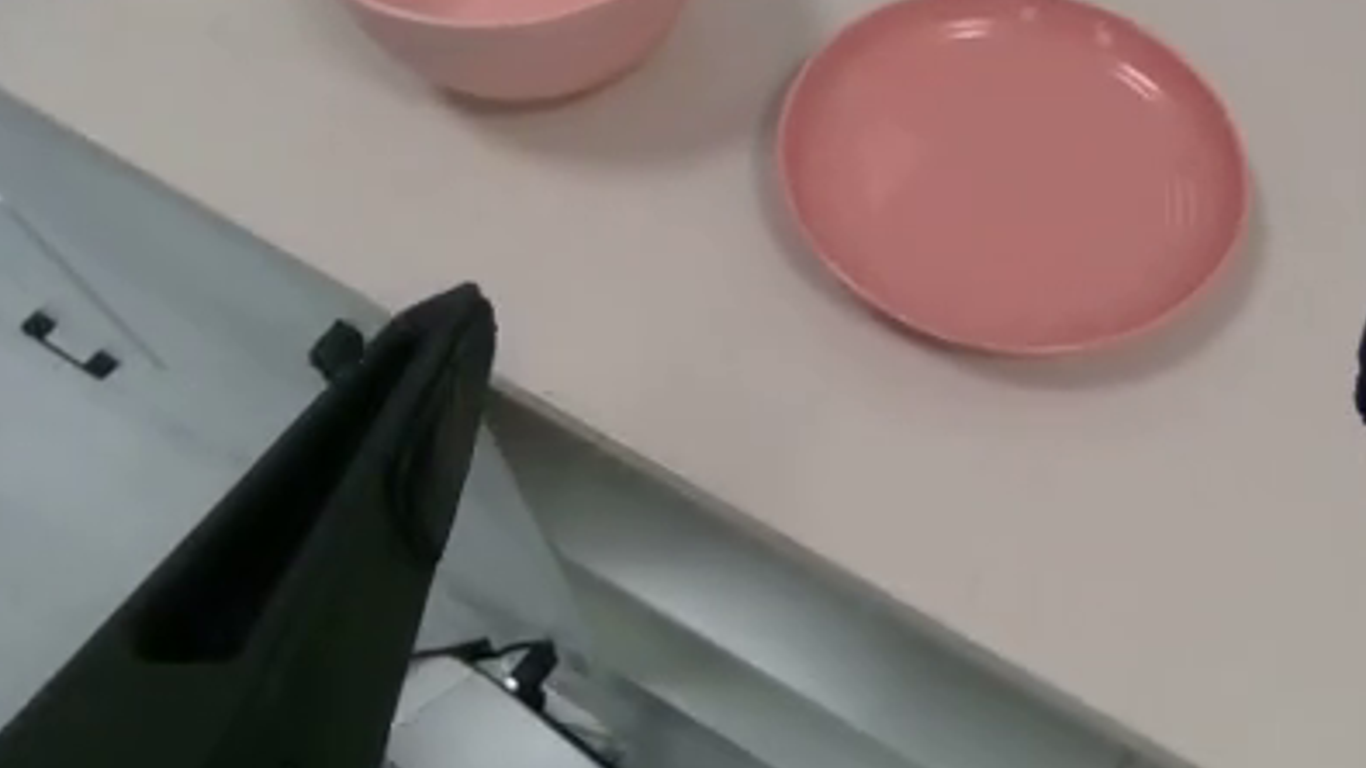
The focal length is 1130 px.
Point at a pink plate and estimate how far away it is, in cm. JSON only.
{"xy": [1011, 157], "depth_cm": 43.1}
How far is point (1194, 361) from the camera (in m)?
0.387
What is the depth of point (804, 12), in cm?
46.7
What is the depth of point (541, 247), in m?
0.404
